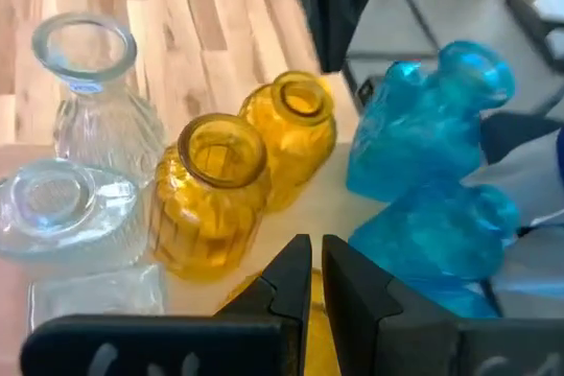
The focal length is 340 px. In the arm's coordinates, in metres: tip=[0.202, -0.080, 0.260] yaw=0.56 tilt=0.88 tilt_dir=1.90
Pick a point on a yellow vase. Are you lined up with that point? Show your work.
Yellow vase: pixel (288, 108)
Going straight down, the gripper lands at: (226, 335)
Error right in the picture ~ -0.001 m
Error up in the picture ~ 0.092 m
Picture right, in the arm's axes = (cos(yaw), sin(yaw)) = (cos(0.56), sin(0.56)) = (0.847, 0.531)
Picture up, in the arm's axes = (-sin(yaw), cos(yaw)) = (-0.531, 0.847)
Move = error right * picture right + error up * picture up = -0.001 * (0.847, 0.531) + 0.092 * (-0.531, 0.847) = (-0.050, 0.077) m
Target = tip + move = (0.202, -0.080) + (-0.050, 0.077) = (0.152, -0.003) m
Distance to move = sqrt((-0.050)**2 + 0.077**2) = 0.092 m
Lined up (within 0.02 m)? 0.092 >= 0.02, so no
